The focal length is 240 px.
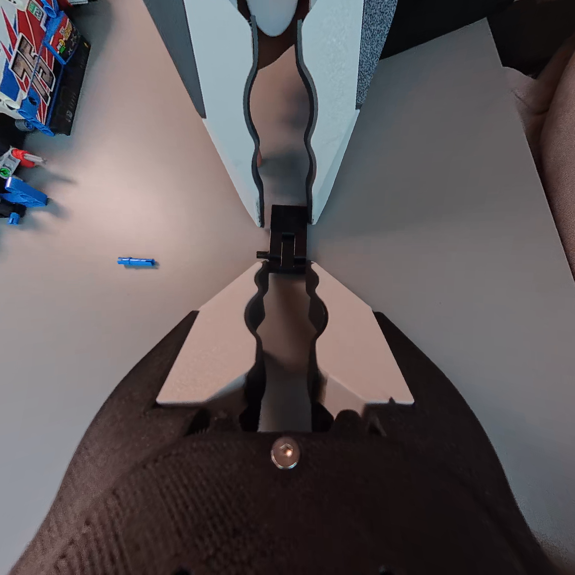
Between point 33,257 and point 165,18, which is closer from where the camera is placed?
point 165,18

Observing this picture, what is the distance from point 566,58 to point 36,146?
435mm

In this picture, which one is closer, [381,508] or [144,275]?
[381,508]

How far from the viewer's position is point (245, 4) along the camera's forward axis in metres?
0.108

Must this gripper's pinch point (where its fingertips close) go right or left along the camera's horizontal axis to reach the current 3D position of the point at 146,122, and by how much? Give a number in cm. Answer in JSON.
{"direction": "left", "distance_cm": 11.3}

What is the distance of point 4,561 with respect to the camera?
5.22 inches

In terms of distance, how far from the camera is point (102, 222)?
0.177 m

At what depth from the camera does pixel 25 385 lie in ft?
0.505

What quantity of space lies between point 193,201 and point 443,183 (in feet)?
0.574

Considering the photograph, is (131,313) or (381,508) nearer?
(381,508)

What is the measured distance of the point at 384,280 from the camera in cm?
15.3

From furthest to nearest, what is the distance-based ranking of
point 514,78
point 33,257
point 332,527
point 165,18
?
point 514,78, point 33,257, point 165,18, point 332,527

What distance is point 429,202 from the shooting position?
0.531 ft

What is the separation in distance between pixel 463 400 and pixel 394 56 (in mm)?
250

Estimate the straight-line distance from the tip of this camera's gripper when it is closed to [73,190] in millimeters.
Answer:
178

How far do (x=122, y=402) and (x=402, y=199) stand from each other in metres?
0.181

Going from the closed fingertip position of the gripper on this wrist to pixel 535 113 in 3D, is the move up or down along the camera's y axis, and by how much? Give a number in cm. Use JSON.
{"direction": "up", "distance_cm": 12.0}

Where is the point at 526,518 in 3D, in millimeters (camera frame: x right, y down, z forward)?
(119, 115, 120)

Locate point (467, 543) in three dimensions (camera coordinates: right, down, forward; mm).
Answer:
(29, 42, 39)

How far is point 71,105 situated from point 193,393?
0.884 ft

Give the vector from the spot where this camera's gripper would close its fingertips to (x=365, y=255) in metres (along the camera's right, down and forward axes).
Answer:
(0.051, -0.007, 0.005)

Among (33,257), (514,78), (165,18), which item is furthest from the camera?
(514,78)

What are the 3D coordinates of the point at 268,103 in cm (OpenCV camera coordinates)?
(-1.5, -14.4, 18.9)

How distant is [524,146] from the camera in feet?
0.539

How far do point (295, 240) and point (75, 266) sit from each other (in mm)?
157

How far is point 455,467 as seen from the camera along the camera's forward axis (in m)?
0.052

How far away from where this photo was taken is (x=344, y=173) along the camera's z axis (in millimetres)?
171
